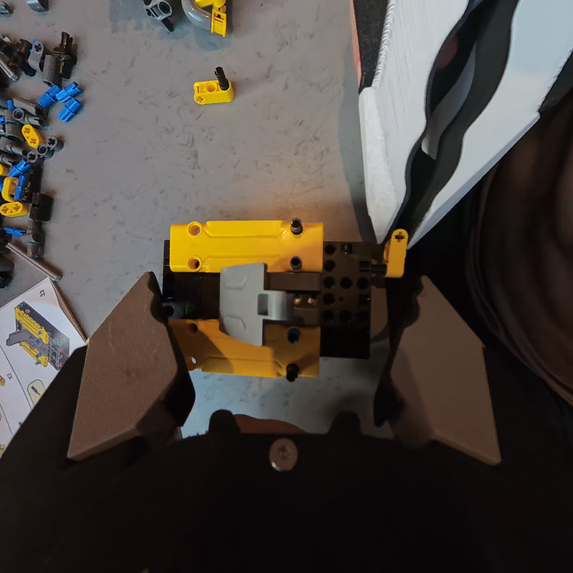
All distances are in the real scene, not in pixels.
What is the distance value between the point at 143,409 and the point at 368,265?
4.02 inches

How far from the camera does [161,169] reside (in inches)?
5.90

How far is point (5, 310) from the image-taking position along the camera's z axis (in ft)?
0.501

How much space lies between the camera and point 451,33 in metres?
0.080

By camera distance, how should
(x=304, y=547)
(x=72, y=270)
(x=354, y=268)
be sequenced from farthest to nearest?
(x=72, y=270) → (x=354, y=268) → (x=304, y=547)

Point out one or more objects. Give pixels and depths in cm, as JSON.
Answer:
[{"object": "instruction booklet", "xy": [31, 341], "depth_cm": 15.3}, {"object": "black pin", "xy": [222, 79], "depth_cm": 13.4}]

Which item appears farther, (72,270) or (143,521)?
(72,270)

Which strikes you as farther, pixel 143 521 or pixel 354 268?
pixel 354 268

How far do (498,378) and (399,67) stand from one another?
0.350 ft

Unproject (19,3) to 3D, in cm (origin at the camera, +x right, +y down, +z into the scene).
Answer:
(-17.5, -18.5, 15.7)

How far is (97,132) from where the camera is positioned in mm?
153

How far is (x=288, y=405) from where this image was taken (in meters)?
0.142

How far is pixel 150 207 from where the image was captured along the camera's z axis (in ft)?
0.492

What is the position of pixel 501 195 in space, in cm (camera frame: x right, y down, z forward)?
(18.3, -7.7, 20.5)

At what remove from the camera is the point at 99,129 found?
6.02 inches

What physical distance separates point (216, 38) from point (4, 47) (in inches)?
5.28

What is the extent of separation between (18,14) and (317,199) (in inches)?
9.14

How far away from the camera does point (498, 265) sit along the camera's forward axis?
0.204 meters
